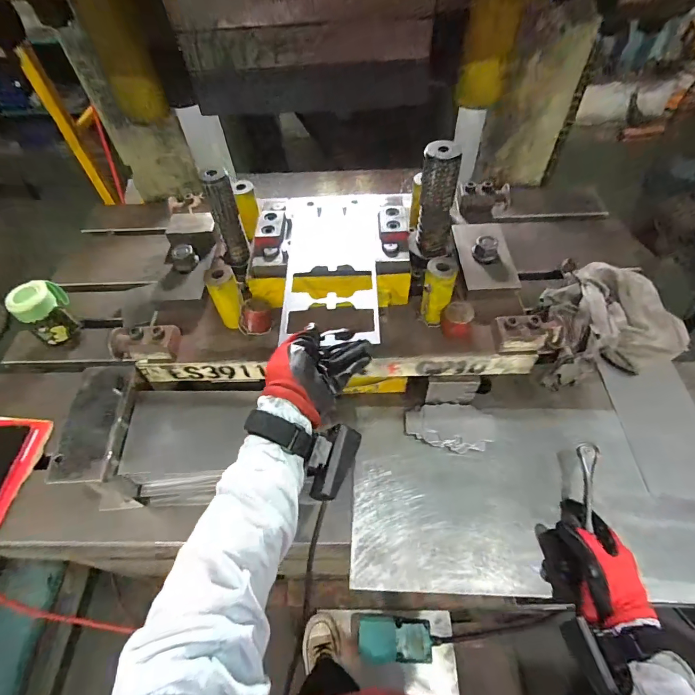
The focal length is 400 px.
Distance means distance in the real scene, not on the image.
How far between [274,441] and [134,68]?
0.33 metres

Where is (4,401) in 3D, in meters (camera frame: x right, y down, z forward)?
(-0.604, 0.095, 0.703)

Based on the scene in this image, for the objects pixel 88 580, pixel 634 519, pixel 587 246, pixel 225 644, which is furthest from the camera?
pixel 88 580

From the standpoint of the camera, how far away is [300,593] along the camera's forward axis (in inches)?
45.84

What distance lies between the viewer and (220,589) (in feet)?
0.96

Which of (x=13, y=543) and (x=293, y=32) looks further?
(x=13, y=543)

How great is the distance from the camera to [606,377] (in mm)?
699

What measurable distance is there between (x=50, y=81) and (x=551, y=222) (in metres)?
1.22

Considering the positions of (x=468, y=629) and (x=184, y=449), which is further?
(x=468, y=629)

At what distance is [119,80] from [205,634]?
433mm

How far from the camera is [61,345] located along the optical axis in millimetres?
764

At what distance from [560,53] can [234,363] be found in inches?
32.56

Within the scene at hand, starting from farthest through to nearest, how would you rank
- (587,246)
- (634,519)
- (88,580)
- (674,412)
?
(88,580) → (587,246) → (674,412) → (634,519)

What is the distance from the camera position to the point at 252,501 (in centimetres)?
32.9

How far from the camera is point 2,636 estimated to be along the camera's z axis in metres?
1.07

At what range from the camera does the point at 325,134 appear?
2.09 m

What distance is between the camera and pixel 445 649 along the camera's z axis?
1105 millimetres

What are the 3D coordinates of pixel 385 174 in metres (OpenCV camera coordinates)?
(0.139, -0.632, 1.455)

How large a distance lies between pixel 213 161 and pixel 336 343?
83.2cm

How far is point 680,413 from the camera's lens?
62.8cm

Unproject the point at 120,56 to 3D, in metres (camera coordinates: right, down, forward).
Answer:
(-0.179, -0.230, 0.315)

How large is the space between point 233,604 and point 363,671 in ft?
3.58

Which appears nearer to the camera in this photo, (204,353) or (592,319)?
(204,353)
